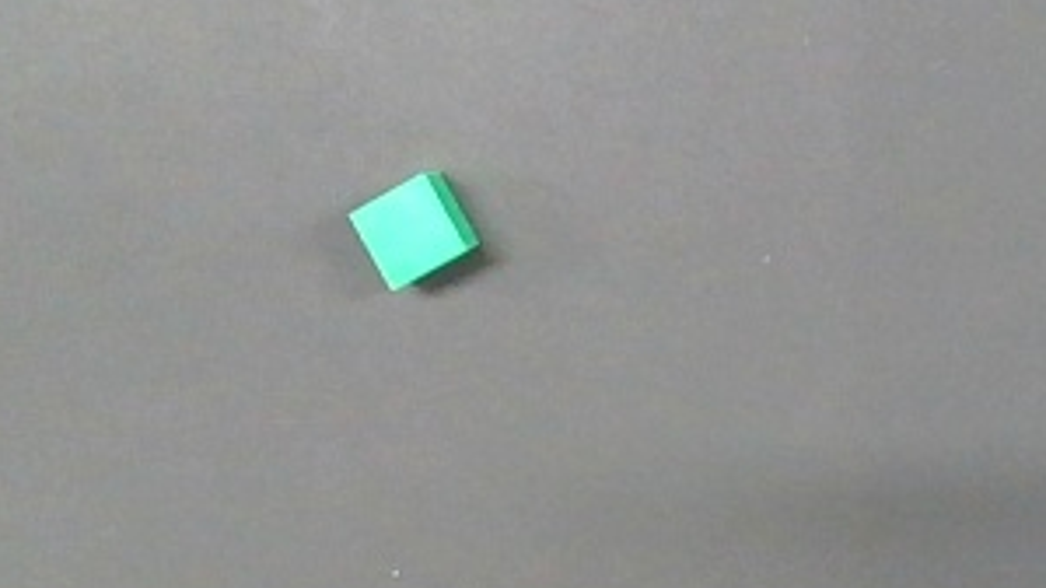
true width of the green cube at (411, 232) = 1.7 inches
